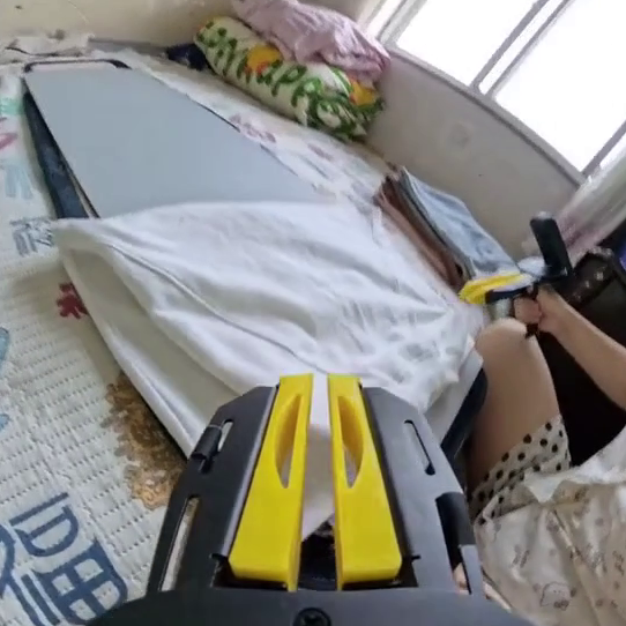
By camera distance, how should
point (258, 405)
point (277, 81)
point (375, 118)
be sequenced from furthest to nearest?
point (375, 118) > point (277, 81) > point (258, 405)

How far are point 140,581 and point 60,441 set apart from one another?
0.466ft

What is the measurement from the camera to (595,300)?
0.906m

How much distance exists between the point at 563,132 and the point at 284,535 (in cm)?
249.8

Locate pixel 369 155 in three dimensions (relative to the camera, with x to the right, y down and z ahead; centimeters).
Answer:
(33.9, -99.4, 192.6)

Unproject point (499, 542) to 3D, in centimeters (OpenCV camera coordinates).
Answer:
(31.6, 36.8, 39.6)

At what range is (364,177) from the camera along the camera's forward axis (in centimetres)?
138.6

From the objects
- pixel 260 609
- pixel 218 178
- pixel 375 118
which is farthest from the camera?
pixel 375 118

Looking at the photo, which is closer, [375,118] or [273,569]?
[273,569]

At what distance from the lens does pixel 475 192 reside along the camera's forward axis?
1786 mm

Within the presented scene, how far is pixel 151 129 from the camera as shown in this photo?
70.8 centimetres

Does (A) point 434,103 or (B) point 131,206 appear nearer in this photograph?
(B) point 131,206

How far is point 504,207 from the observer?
1.689 m

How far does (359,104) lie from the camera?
1.832 m

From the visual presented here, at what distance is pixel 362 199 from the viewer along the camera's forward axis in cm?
108.9

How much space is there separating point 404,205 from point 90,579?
1208 millimetres

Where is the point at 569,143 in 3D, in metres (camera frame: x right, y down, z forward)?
(1.581, -1.150, 1.544)

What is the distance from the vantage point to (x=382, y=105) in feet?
6.425

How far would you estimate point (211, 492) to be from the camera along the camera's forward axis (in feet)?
0.230

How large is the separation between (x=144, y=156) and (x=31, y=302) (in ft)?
1.402

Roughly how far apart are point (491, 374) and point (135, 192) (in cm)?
83.3

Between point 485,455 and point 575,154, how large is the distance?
205.6cm

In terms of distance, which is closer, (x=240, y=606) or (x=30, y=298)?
(x=240, y=606)
